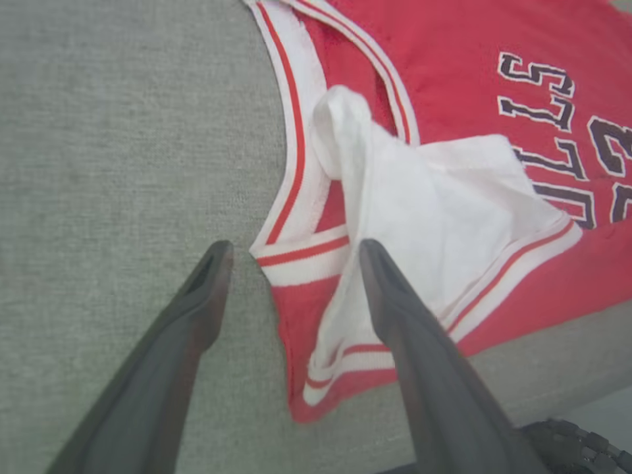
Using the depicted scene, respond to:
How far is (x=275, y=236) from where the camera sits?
0.132m

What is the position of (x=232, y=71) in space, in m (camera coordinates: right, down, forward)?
(-0.039, -0.077, 0.147)

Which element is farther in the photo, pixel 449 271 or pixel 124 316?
pixel 449 271

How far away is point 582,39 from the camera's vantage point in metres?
0.247

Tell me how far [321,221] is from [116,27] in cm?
12.6

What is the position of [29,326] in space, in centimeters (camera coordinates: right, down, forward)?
(-9.7, 3.1, 10.6)

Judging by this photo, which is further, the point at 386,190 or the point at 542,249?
the point at 542,249

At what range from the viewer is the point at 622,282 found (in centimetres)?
18.2

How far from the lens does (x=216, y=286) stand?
0.285 feet

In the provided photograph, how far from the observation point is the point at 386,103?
163mm

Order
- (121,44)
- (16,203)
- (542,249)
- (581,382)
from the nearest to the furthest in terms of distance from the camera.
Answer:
1. (16,203)
2. (121,44)
3. (542,249)
4. (581,382)

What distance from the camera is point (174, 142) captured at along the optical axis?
13.1 cm

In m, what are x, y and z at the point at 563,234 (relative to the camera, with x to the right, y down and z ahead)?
(0.119, -0.001, 0.155)

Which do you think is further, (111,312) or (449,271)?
(449,271)

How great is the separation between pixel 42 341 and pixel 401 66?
20.0 centimetres

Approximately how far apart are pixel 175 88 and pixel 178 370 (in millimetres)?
120

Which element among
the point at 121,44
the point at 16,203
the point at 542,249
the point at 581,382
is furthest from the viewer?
the point at 581,382

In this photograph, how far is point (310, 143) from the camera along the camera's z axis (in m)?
0.144

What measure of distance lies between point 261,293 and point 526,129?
0.601 feet

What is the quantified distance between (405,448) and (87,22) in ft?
0.765

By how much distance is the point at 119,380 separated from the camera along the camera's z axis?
0.062 meters

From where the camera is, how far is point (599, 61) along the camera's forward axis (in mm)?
243

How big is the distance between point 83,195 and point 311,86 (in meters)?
0.108
